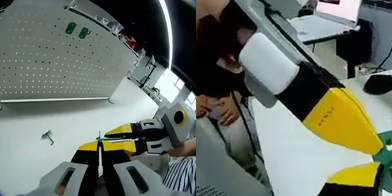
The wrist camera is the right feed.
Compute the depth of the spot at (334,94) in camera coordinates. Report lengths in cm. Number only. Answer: 10.9
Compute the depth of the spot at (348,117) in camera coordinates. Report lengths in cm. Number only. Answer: 11.1
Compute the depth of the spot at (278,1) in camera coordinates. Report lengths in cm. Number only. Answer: 15.0
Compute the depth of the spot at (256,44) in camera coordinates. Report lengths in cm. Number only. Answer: 11.0
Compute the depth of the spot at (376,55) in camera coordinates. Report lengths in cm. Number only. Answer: 247.6
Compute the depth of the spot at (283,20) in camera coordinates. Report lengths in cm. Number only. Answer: 16.9
